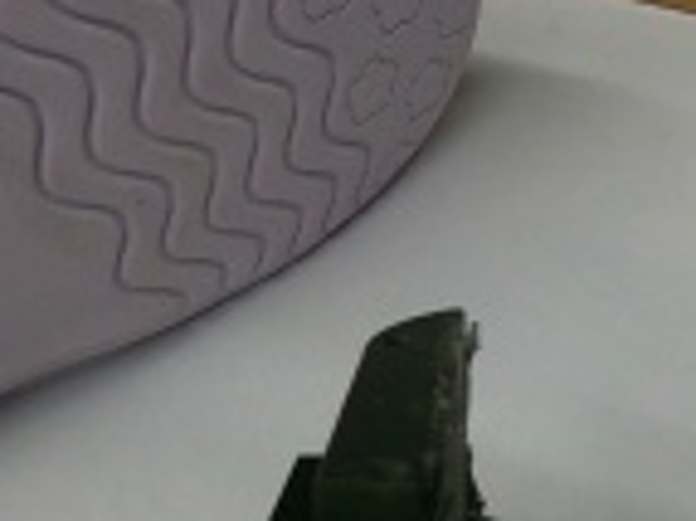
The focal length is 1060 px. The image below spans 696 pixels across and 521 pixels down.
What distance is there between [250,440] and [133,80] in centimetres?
5.4

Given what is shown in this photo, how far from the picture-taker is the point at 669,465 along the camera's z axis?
0.14 meters

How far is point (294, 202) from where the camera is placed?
6.72 inches

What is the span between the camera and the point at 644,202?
17.6cm

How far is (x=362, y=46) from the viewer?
0.16 meters

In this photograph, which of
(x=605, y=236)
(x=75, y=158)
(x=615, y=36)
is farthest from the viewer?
(x=615, y=36)

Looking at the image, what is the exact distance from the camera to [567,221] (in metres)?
0.18

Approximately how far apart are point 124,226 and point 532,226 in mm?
66

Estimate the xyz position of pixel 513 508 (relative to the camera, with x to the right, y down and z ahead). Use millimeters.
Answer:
(23, 34, 143)

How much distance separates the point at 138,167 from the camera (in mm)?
150

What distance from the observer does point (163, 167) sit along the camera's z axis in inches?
5.99

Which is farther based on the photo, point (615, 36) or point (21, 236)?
point (615, 36)

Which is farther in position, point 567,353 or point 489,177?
point 489,177

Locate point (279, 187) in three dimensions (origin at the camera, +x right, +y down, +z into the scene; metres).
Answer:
(-0.010, -0.011, 0.167)

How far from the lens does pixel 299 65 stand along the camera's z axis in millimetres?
156

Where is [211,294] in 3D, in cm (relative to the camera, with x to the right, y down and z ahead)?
(-2.0, 0.6, 17.2)

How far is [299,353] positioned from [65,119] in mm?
51

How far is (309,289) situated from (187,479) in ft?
0.12

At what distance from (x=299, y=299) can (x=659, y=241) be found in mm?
60

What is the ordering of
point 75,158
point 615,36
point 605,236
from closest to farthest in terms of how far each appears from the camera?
point 75,158 < point 605,236 < point 615,36

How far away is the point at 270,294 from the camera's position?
178 millimetres

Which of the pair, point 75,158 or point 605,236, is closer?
point 75,158

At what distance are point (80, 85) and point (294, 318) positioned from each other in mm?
52
